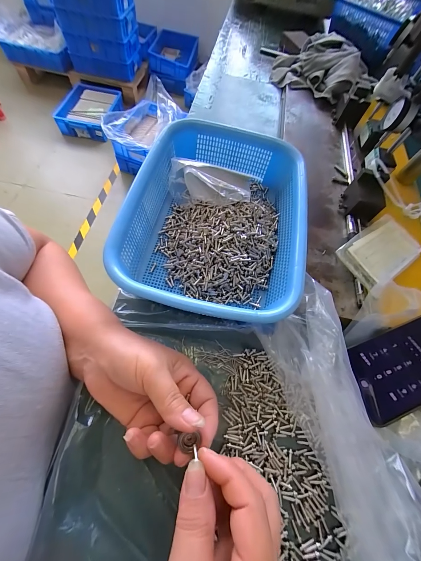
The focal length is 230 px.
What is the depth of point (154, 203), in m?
0.270
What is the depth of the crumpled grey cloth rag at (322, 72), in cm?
52.2
